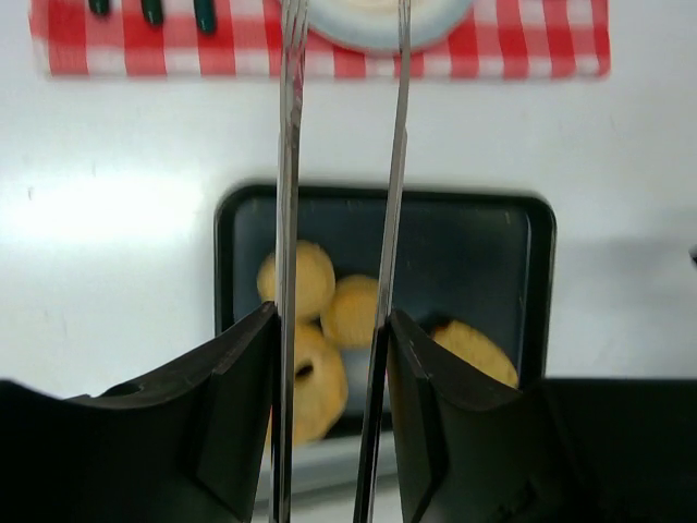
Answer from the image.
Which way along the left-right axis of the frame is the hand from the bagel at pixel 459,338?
Left.
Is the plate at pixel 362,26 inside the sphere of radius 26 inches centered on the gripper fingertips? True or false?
True.
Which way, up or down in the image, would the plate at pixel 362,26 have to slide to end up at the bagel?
Down.
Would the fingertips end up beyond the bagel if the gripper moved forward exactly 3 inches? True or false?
False.
